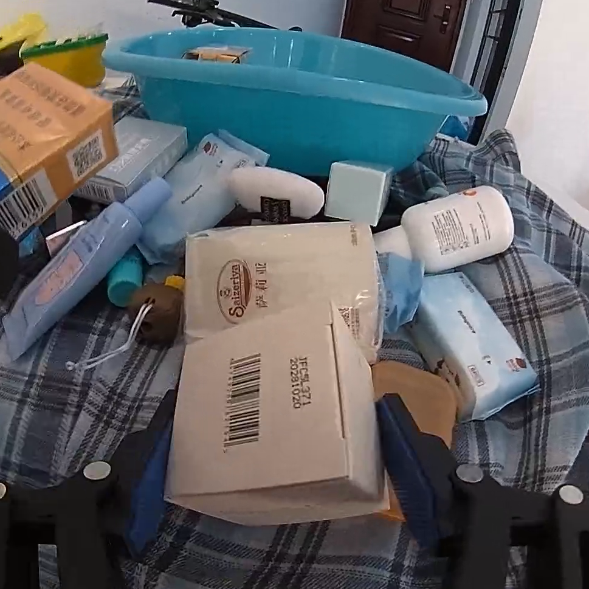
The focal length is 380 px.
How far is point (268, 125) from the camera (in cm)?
20.5
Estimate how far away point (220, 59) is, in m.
0.282
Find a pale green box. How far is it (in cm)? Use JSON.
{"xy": [357, 188], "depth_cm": 17.4}
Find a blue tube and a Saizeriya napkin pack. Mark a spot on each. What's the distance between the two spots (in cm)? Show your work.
Blue tube: at (79, 267), depth ~ 15.5 cm
Saizeriya napkin pack: at (275, 272), depth ~ 13.8 cm
Offset across the image ~ 9.1 cm
Depth offset = 15.5 - 13.8 = 1.7 cm
Total distance = sqrt(offset across the image**2 + depth offset**2) = sqrt(9.1**2 + 1.7**2) = 9.3 cm
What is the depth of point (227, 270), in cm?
13.9
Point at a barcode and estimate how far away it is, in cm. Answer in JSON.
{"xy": [242, 400], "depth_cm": 9.3}
